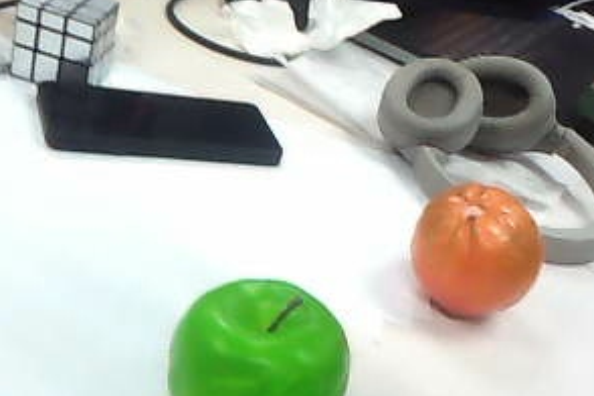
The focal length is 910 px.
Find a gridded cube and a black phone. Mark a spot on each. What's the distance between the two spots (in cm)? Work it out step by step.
Gridded cube: at (65, 25), depth: about 64.4 cm
Black phone: at (83, 120), depth: about 61.8 cm
Difference in the image plane: about 7.2 cm
Depth difference = 64.4 - 61.8 = 2.6 cm
Total distance = sqrt(difference in the image plane^2 + depth difference^2) = sqrt(7.2^2 + 2.6^2) = 7.7 cm
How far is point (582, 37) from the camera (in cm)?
101.1
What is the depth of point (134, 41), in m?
0.778
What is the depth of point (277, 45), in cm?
83.0
